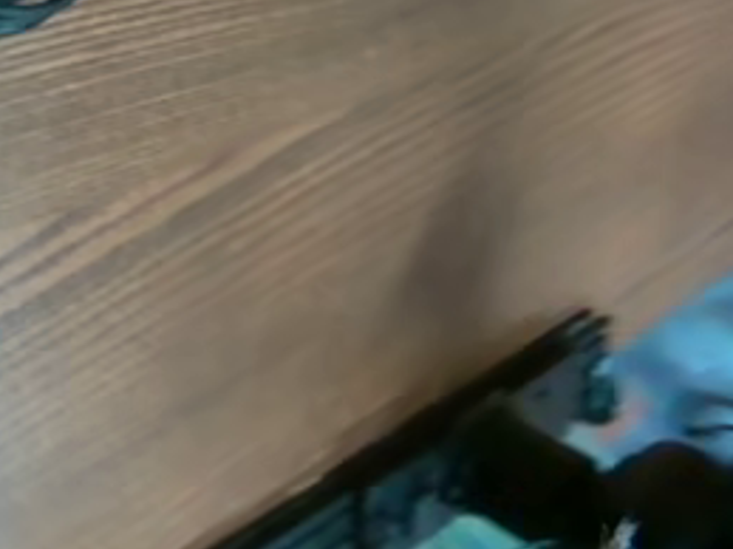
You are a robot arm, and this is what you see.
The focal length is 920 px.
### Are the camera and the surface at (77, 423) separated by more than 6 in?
yep

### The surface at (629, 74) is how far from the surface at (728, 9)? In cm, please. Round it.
12 cm

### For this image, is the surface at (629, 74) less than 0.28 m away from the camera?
nope

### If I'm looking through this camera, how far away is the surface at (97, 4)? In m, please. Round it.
0.31 m

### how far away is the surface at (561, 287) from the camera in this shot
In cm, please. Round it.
64 cm

